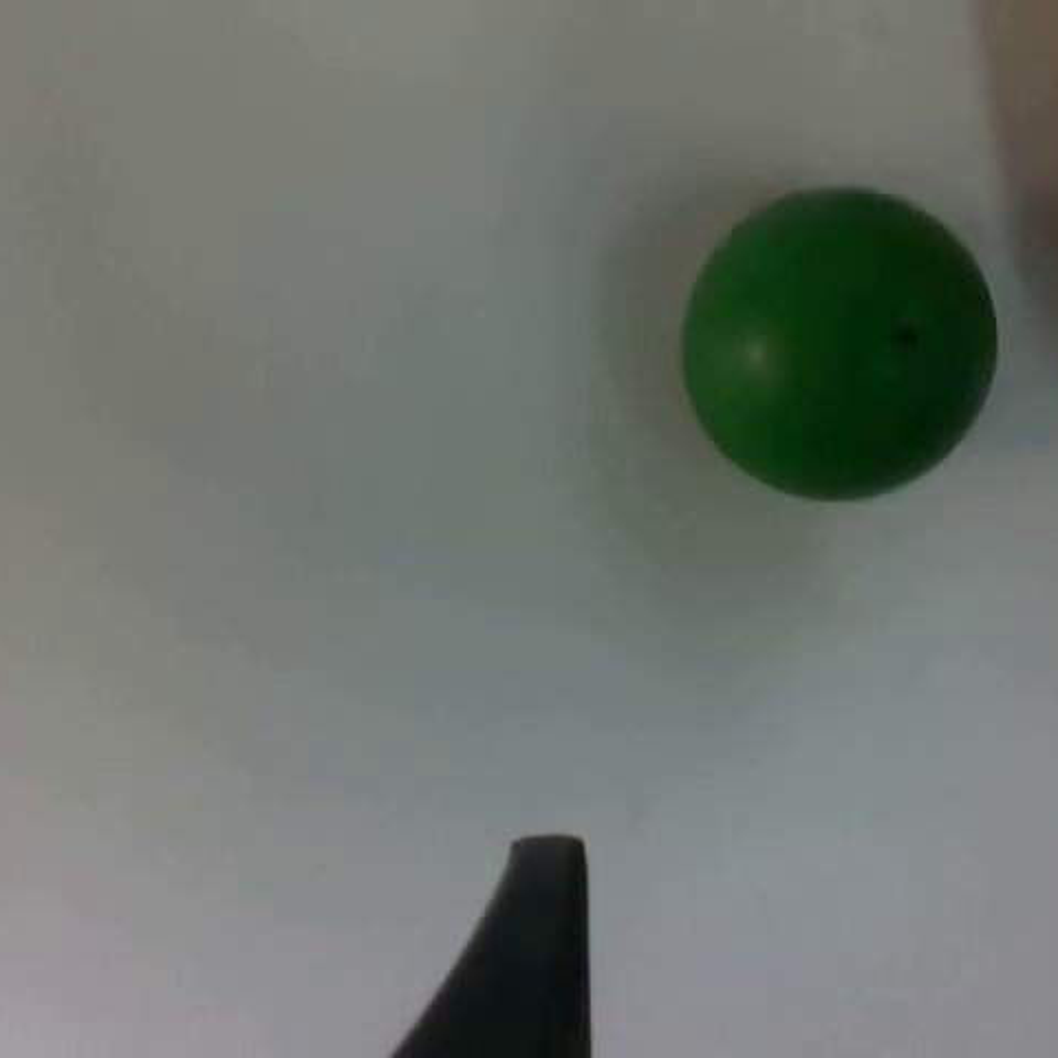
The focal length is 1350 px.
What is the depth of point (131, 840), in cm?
21.1
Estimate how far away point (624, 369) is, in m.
0.214
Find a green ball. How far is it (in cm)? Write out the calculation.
Position in the image: (843, 342)
Edge pixels: (679, 343), (997, 343)
Size in the image = 997 - 679 = 318 px
Real size ≈ 4.3 cm
Depth = focal length × real size / size in the image = 1350 × 4.3 / 318 = 18.3 cm
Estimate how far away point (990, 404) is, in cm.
22.3
